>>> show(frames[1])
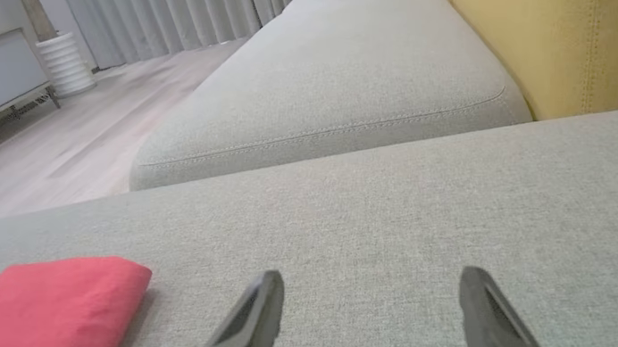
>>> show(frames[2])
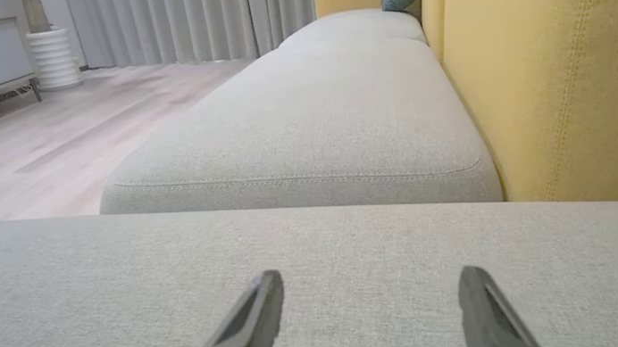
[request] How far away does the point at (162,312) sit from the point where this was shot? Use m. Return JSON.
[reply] {"estimate_m": 0.269}
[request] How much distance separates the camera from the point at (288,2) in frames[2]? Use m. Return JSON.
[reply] {"estimate_m": 3.646}
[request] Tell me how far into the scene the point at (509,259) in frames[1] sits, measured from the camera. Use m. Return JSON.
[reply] {"estimate_m": 0.198}
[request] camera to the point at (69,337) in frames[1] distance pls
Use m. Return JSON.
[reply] {"estimate_m": 0.199}
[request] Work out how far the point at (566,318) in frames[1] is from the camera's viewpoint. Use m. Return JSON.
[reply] {"estimate_m": 0.159}
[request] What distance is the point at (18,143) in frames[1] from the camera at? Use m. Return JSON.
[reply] {"estimate_m": 2.550}
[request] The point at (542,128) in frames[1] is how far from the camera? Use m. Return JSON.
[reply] {"estimate_m": 0.337}
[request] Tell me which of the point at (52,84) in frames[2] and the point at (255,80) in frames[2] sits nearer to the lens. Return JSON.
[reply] {"estimate": "point at (255,80) in frames[2]"}
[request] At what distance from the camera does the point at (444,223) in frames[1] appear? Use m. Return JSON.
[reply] {"estimate_m": 0.237}
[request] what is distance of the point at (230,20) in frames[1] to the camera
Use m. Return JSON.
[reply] {"estimate_m": 3.783}
